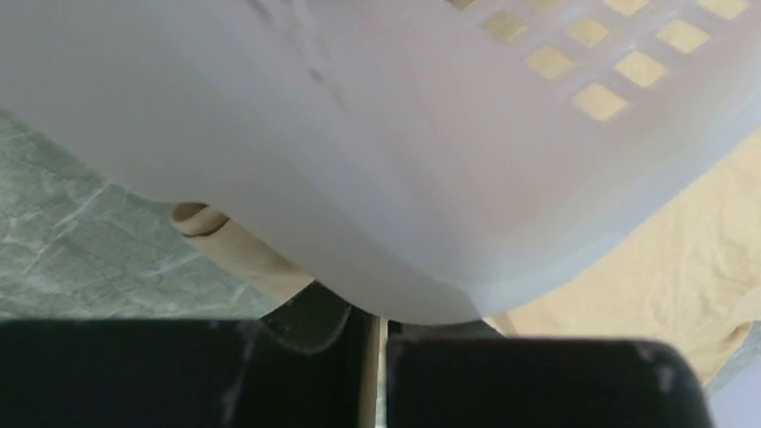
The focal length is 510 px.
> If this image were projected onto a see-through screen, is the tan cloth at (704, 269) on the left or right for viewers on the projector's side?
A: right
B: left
A
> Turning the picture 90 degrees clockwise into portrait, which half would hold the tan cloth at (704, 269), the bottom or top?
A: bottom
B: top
A
